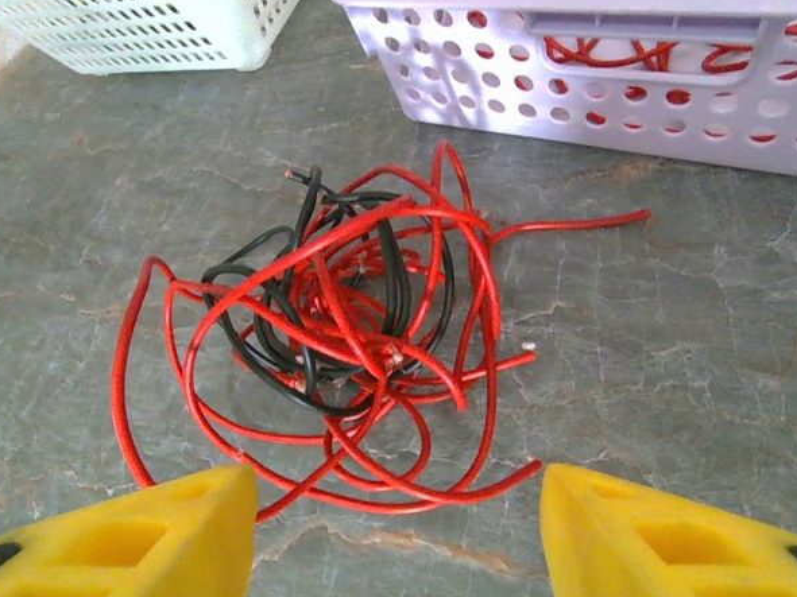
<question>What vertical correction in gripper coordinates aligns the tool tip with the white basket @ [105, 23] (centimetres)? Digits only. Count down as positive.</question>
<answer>-8.1</answer>
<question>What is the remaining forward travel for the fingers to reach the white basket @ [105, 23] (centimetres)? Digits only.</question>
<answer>30.2</answer>
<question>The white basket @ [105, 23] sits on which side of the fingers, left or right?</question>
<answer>left</answer>
